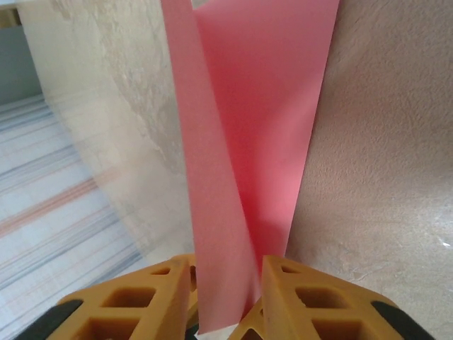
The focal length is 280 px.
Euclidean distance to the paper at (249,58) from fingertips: 8.0 centimetres
